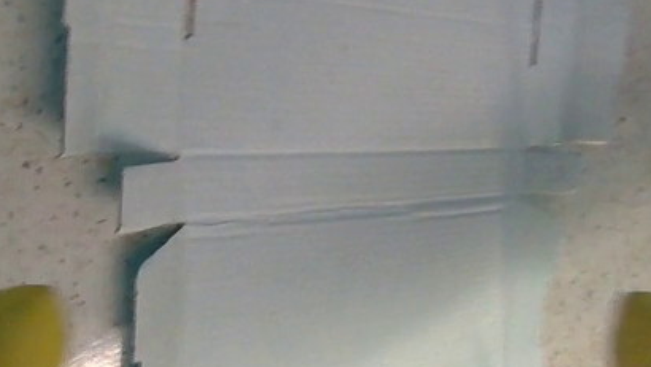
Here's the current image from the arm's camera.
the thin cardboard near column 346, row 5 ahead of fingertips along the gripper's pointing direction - 7.6 in
